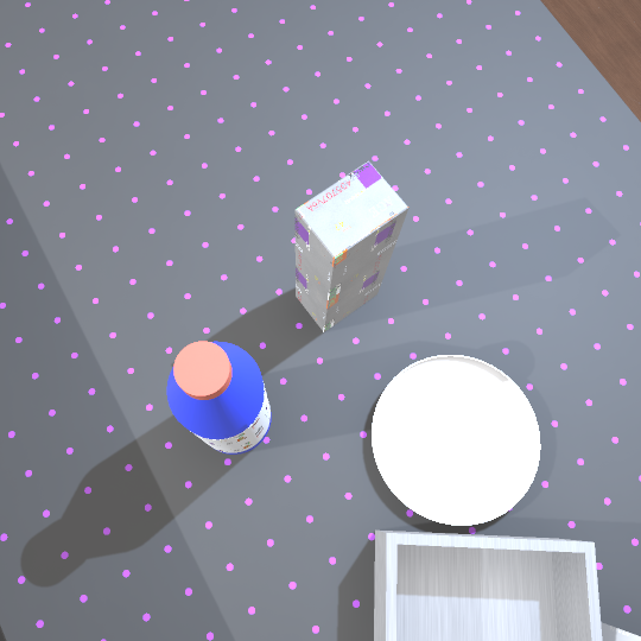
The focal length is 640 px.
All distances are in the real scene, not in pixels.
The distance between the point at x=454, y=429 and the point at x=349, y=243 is 8.2 inches.
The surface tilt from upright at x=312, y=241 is 1°.
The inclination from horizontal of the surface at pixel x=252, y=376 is 66°.
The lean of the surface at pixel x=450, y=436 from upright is 90°.
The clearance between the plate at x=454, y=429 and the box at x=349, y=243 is 2.6 inches.
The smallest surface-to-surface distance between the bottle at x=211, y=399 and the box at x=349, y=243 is 2.8 inches.
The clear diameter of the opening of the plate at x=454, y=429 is 5.1 inches.
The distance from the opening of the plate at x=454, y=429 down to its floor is 0.4 inches.
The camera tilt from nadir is 17°.
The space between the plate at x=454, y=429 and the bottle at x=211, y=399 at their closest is 3.2 inches.
